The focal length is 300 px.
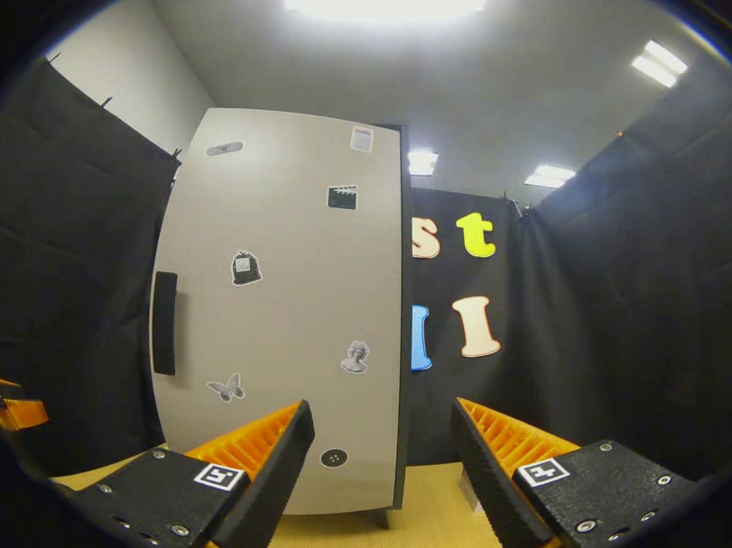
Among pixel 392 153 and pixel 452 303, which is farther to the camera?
pixel 452 303

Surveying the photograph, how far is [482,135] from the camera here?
232.9 cm

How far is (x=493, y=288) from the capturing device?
116.4cm

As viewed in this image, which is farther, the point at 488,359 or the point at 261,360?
the point at 488,359

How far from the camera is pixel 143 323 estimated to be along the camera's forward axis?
85.8 centimetres

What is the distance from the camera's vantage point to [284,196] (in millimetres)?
397

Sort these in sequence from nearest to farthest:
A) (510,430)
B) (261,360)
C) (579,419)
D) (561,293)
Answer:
(510,430) → (261,360) → (579,419) → (561,293)

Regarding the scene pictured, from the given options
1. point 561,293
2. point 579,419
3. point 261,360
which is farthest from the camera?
point 561,293

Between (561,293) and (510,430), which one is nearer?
(510,430)

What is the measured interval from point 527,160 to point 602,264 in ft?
8.027

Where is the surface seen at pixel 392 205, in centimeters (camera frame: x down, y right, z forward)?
(-12.2, 4.0, 43.6)

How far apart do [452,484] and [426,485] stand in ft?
0.231

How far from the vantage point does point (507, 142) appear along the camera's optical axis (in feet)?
7.658

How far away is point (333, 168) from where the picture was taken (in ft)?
1.387

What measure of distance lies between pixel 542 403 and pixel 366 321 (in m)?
0.878

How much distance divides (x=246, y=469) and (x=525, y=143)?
3122 mm

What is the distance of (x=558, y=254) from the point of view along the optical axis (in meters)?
0.996

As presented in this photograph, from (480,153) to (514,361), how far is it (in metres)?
2.508

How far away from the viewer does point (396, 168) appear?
0.453m

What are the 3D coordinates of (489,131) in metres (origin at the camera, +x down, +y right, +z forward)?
(-1.531, 1.145, 2.233)

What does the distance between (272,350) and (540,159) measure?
324.2 cm

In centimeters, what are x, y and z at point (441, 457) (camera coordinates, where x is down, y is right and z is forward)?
(77.3, 27.1, 84.3)

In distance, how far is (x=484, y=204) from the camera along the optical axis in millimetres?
1396
